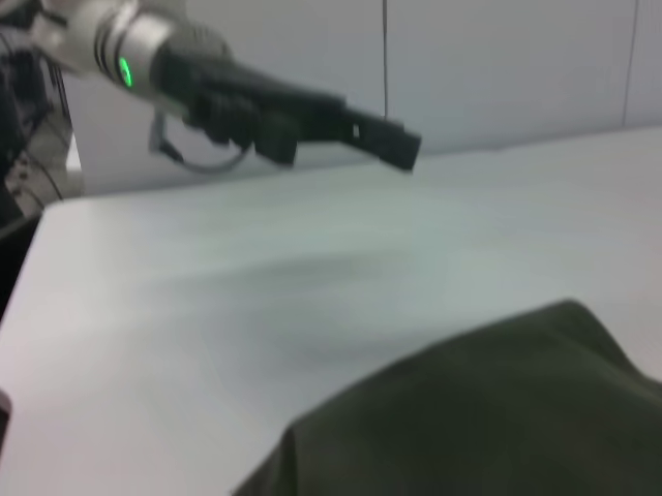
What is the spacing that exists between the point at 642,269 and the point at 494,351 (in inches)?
7.08

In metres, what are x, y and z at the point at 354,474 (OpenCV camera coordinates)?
(0.008, 0.101, 0.282)

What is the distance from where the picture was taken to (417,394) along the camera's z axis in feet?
1.105

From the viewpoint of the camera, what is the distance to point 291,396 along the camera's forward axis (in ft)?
1.155

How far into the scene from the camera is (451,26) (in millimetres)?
855

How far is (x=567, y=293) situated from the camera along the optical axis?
1.475 ft

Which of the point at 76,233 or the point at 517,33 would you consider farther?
the point at 517,33

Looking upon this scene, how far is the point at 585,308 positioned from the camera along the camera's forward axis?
0.415 meters

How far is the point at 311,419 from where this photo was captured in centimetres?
32.1

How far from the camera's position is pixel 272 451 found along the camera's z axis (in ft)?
1.007

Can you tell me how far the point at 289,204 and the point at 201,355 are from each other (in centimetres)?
33.0

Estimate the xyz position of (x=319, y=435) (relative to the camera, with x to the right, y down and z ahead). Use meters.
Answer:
(-0.009, 0.092, 0.309)

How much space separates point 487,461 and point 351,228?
0.354 meters

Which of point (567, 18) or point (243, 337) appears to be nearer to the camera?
point (243, 337)

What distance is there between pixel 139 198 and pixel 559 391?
57.4cm

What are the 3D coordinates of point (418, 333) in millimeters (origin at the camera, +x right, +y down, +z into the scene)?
(53, 54, 406)

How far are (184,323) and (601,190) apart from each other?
0.480 metres

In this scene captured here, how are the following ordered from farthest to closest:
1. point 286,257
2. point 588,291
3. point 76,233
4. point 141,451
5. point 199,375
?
point 76,233 → point 286,257 → point 588,291 → point 199,375 → point 141,451

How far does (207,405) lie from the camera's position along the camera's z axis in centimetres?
34.9

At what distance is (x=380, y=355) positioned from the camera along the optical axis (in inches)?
15.06

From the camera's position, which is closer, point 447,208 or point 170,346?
point 170,346

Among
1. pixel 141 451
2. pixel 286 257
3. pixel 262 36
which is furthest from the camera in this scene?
pixel 262 36

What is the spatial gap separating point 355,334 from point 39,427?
190 mm
